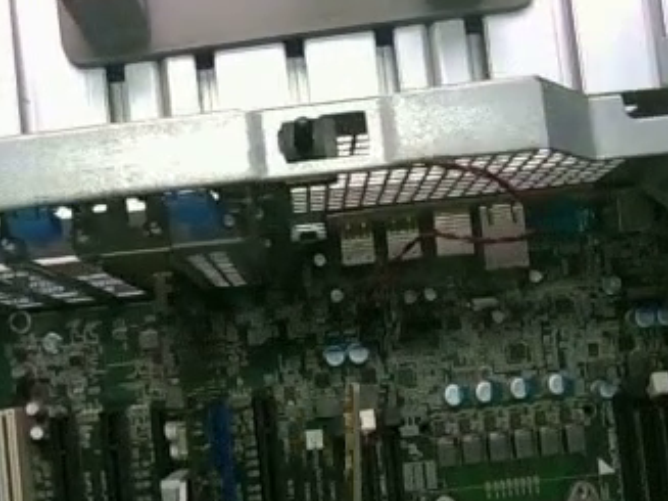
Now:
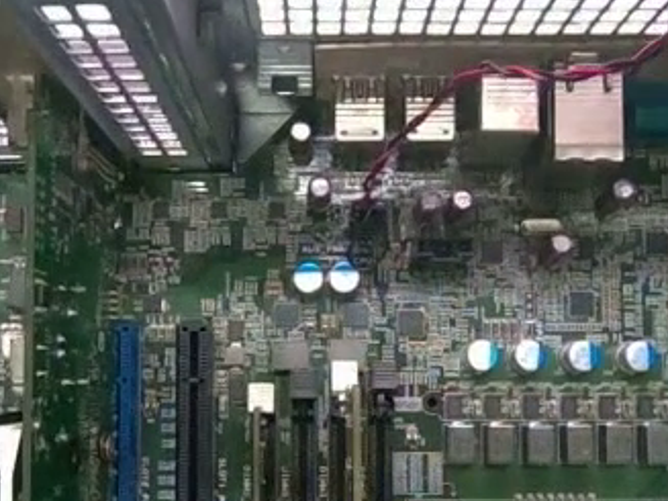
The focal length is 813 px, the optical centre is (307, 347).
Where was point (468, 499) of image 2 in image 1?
[455, 489]
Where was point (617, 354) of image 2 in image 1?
[543, 383]
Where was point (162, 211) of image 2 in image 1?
[231, 318]
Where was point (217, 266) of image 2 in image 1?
[272, 352]
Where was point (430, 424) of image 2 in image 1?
[424, 442]
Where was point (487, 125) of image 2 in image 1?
[441, 253]
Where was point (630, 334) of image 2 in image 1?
[550, 368]
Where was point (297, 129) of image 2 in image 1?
[317, 258]
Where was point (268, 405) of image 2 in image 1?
[319, 444]
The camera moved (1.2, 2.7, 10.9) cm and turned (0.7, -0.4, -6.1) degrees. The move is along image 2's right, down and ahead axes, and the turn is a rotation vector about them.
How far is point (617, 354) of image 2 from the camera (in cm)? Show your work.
In image 1: (543, 383)
Lens distortion: small
Without the rotation = (543, 383) rotated by (-0.7, 0.4, 6.1) degrees = (544, 418)
Shift in x = 544 - 617 = -73 px
Pixels from centre = 544 - 307 = 237 px
Depth = (focal length * move right - pixels from centre * move ahead) / shift = (813 * 1.2 - 237 * 10.9) / (-73) = (975.6 - 2583.3) / (-73) = -1607.7 / (-73) = 22.0 cm
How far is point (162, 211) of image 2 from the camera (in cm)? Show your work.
In image 1: (231, 318)
Lens distortion: small
Without the rotation = (231, 318) rotated by (-0.7, 0.4, 6.1) degrees = (240, 320)
Shift in y = 320 - 211 = 109 px
Pixels from centre = 320 - 347 = -27 px
Depth = (focal length * move down - pixels from centre * move ahead) / shift = (813 * 2.7 - (-27) * 10.9) / 109 = (2195.1 - (-294.3)) / 109 = 2489.4 / 109 = 22.8 cm
